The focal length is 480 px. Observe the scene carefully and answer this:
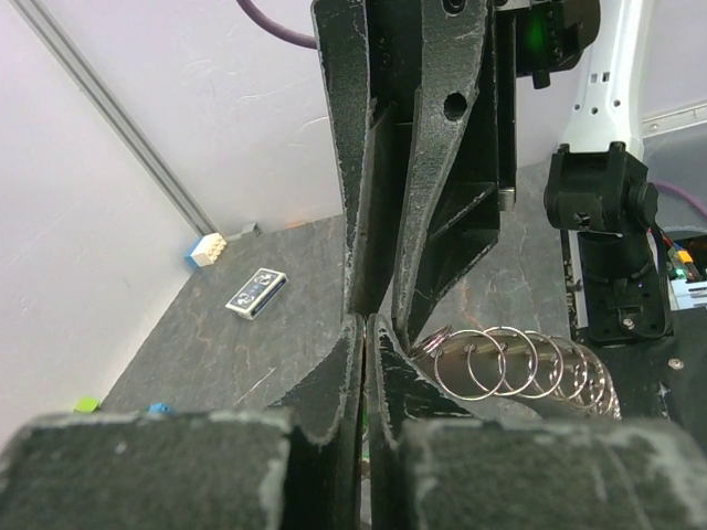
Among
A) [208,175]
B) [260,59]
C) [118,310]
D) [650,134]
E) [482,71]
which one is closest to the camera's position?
[482,71]

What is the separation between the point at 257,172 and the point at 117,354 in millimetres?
410

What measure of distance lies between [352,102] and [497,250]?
48.3cm

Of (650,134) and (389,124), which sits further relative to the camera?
(650,134)

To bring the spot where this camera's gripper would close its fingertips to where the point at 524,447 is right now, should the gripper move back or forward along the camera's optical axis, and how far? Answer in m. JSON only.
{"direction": "back", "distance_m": 0.117}

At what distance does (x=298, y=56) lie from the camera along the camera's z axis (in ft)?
2.462

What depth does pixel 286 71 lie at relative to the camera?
2.534 ft

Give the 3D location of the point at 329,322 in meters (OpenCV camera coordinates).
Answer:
(-0.032, 0.079, 0.656)

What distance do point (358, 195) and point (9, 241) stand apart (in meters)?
0.762

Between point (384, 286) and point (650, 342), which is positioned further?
point (650, 342)

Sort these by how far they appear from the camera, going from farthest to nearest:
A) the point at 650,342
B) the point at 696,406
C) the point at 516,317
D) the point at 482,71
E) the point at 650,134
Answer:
the point at 650,134
the point at 516,317
the point at 650,342
the point at 696,406
the point at 482,71

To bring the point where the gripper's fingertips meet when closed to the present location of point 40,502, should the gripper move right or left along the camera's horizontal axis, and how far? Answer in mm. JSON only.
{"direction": "left", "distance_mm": 24}

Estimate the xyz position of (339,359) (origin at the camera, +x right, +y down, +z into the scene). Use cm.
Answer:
(-0.3, 2.1, 10.6)

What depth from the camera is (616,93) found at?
15.65 inches

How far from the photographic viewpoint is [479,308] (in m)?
0.548

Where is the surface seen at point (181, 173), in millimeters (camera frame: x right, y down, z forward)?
(-346, -184, 975)

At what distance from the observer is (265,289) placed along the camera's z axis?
0.766 metres

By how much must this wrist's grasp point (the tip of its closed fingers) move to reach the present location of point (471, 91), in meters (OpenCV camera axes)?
(0.034, -0.075, 0.002)

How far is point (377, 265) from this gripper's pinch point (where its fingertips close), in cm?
2.6

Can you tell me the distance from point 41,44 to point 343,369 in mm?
966

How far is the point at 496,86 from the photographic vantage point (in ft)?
0.558

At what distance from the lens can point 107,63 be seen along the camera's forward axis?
2.779ft

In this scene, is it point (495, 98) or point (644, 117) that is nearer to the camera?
point (495, 98)

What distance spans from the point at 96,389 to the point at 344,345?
2.642 feet

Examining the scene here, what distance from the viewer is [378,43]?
0.167m

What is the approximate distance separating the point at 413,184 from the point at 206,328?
0.702 m

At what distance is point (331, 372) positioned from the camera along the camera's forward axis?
0.325ft
